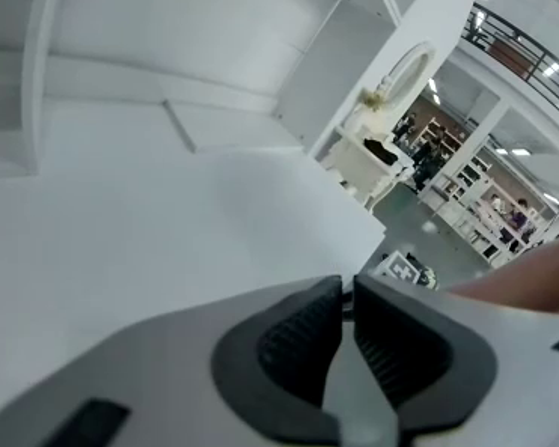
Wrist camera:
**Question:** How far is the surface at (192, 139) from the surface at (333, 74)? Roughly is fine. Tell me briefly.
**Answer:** Close to 0.5 m.

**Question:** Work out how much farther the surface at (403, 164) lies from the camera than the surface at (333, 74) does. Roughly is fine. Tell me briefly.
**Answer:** By about 0.9 m.

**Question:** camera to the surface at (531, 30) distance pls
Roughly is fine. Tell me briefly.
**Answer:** Close to 1.6 m.

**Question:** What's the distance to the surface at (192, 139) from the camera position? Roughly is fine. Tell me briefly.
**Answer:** Approximately 0.5 m.

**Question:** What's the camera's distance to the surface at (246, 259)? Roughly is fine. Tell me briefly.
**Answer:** Roughly 0.4 m from the viewpoint.

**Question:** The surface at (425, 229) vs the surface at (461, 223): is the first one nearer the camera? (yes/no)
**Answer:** Yes

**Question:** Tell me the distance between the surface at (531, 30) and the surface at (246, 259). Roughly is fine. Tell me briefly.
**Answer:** Close to 6.1 m.

